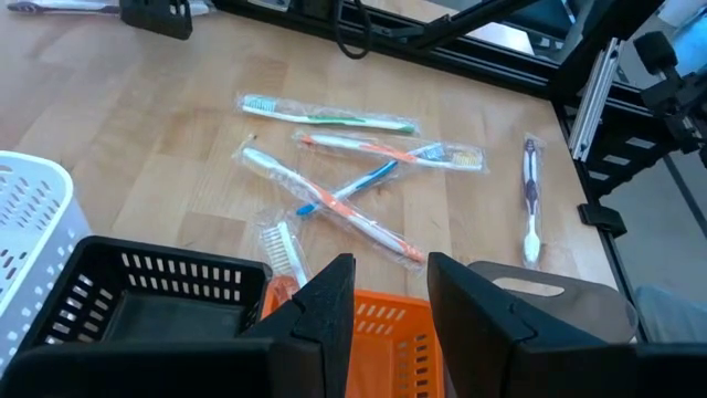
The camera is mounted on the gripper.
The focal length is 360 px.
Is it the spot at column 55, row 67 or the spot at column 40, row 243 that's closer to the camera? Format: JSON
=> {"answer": "spot at column 40, row 243"}
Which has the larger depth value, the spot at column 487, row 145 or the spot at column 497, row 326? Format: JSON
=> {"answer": "spot at column 487, row 145"}
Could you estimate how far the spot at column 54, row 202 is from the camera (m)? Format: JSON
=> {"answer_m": 0.217}
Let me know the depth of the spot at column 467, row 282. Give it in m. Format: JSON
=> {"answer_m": 0.083}
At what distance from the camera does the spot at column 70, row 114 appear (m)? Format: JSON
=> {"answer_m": 0.307}
